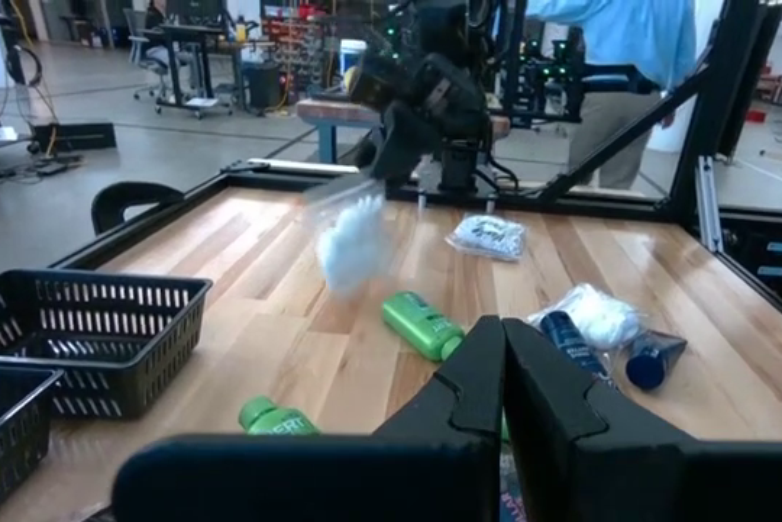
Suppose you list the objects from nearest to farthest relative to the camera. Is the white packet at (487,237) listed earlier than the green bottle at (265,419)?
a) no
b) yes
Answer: a
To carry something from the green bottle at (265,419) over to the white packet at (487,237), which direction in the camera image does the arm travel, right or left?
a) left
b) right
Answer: b
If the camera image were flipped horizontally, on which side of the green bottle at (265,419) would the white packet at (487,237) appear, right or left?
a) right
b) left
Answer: b
